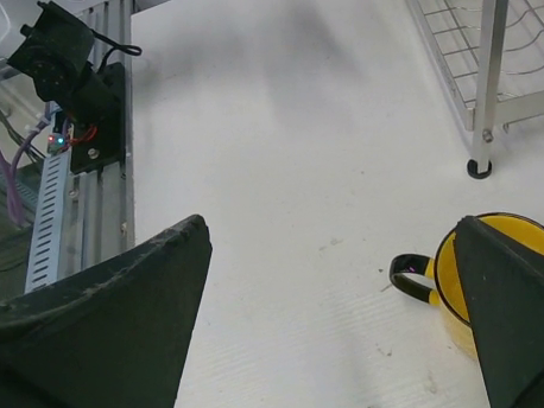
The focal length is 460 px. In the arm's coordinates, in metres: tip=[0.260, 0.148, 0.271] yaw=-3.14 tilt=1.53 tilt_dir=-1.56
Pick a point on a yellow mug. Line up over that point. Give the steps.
Yellow mug: at (444, 295)
Going straight down, the gripper lands at: (407, 393)
Offset right in the picture ≈ 0.036 m
Offset up in the picture ≈ 0.043 m
Picture right, in the arm's axes = (cos(yaw), sin(yaw)) = (cos(-3.14), sin(-3.14)) = (-1.000, -0.002)
Picture up, in the arm's axes = (-sin(yaw), cos(yaw)) = (0.002, -1.000)
Move = offset right × picture right + offset up × picture up = 0.036 × (-1.000, -0.002) + 0.043 × (0.002, -1.000) = (-0.036, -0.043) m
New position = tip + move = (0.260, 0.148) + (-0.036, -0.043) = (0.224, 0.105) m
Distance to move = √((-0.036)² + (-0.043)²) = 0.056 m
Already lined up (within 0.02 m)? 0.056 ≥ 0.02, so no
